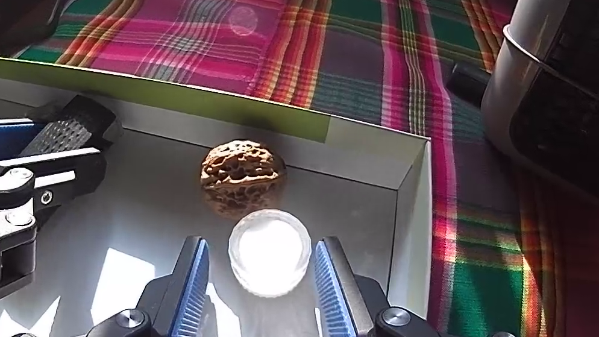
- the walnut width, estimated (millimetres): 30
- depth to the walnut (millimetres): 127
